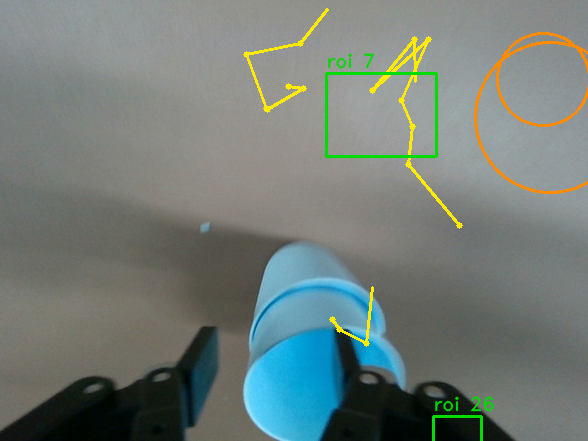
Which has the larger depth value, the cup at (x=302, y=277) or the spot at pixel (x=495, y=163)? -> The spot at pixel (x=495, y=163)
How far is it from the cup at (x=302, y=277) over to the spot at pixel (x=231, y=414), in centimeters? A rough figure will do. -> 19 cm
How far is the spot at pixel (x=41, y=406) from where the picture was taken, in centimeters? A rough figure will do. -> 10 cm
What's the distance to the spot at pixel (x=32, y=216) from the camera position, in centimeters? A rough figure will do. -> 24 cm
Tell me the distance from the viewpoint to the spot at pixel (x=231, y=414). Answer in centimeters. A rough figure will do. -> 32 cm
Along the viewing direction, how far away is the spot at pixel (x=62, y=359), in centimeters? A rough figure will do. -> 28 cm
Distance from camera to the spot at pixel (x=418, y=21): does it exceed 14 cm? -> Yes
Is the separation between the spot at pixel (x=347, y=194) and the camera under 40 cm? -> Yes
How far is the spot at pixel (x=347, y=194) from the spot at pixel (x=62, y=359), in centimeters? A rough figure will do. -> 26 cm
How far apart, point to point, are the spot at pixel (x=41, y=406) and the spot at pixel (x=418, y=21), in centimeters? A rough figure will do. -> 27 cm
